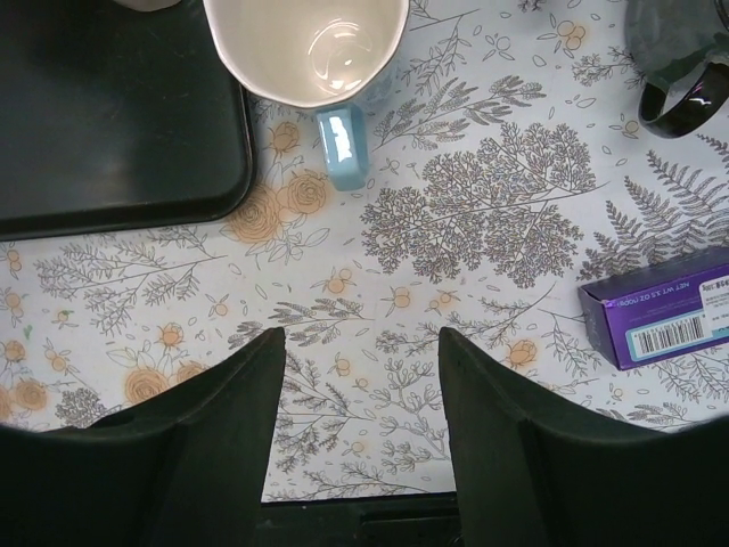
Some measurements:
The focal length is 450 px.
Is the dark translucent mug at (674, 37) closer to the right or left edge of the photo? Right
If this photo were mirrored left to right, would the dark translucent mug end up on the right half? No
